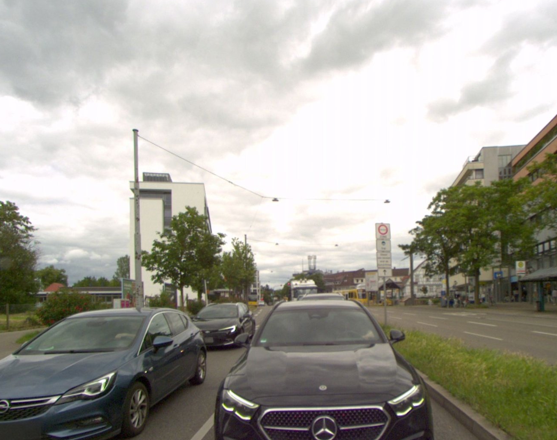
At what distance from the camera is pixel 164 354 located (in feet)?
16.5

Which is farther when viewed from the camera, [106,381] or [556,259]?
[556,259]

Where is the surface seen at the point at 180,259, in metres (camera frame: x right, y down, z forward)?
(-6.92, 3.00, 28.89)

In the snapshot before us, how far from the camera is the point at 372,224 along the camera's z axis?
14.0m

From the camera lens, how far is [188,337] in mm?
6611

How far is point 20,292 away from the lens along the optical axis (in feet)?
164

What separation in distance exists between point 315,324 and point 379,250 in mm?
10146

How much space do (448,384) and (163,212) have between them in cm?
7718

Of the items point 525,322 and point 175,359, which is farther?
point 525,322

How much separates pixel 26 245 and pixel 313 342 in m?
56.7

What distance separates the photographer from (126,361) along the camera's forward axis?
4.64 meters

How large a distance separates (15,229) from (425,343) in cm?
6115

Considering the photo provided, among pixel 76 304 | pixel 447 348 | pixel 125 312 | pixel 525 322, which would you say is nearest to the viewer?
pixel 447 348

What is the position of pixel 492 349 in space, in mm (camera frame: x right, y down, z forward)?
(6537, 3878, 10756)

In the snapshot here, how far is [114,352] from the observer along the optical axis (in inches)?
208

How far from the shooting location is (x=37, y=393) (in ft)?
12.5

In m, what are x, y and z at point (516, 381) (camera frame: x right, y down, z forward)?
(3.19, 2.12, 4.61)

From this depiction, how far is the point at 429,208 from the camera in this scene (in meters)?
40.6

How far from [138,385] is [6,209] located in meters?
61.9

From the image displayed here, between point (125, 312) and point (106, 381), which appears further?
point (125, 312)

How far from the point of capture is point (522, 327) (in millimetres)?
17937

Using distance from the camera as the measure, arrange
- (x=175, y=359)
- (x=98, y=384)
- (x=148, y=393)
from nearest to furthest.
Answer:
(x=98, y=384) < (x=148, y=393) < (x=175, y=359)

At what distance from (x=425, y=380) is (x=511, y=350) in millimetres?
6578
